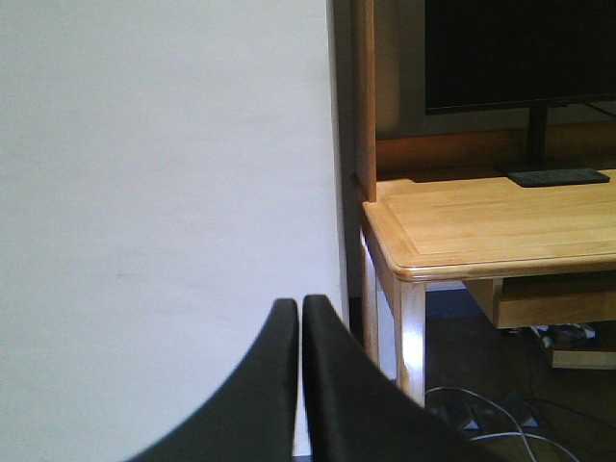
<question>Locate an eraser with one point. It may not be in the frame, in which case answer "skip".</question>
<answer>skip</answer>
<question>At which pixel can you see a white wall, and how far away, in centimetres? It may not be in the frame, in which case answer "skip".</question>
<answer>(145, 192), 91.7 centimetres</answer>
